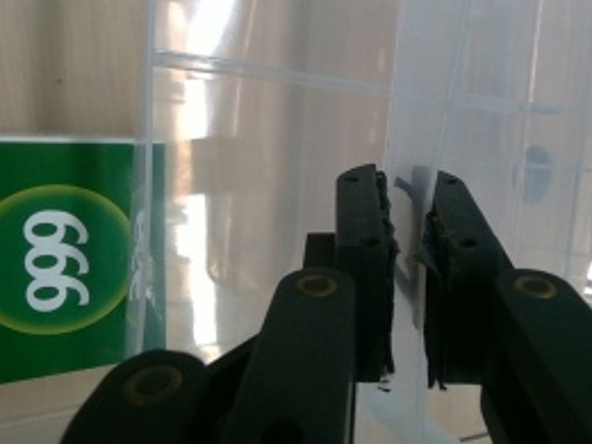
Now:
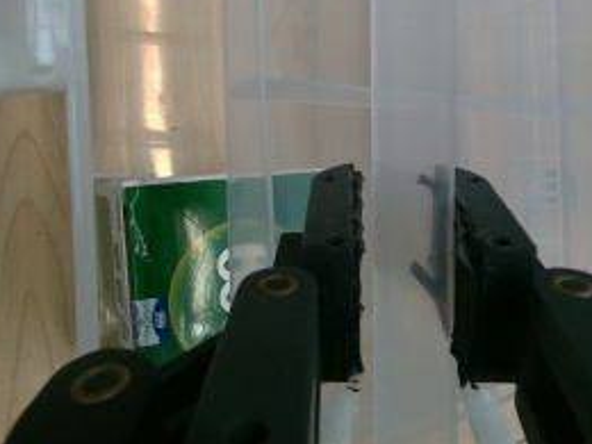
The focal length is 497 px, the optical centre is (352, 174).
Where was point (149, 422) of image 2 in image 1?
on the gripper
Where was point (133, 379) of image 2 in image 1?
on the gripper
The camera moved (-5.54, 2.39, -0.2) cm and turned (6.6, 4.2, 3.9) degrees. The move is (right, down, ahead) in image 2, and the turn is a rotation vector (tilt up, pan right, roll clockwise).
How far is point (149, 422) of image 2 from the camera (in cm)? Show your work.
Same point in image 1: it moves with the camera, so can't triangulate
Depth by eye ~ 5.3 cm
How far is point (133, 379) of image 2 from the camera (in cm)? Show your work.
Same point in image 1: it moves with the camera, so can't triangulate
Depth by eye ~ 5.5 cm
